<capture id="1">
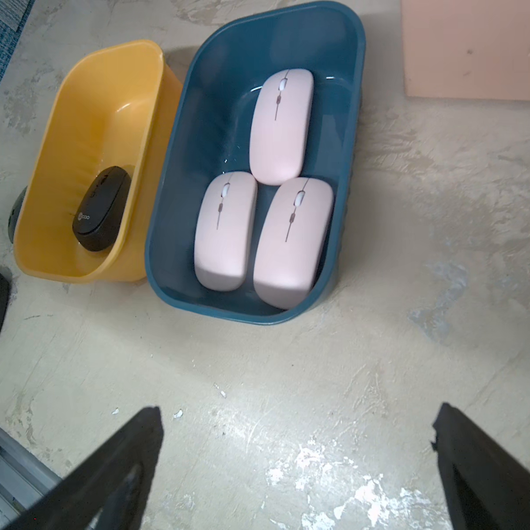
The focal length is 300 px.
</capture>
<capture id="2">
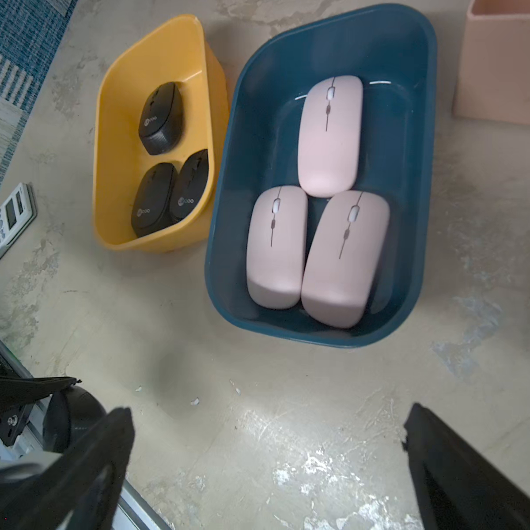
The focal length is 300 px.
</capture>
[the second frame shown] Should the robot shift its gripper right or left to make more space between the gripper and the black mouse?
Right.
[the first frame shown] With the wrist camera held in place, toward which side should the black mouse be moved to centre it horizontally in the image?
Right.
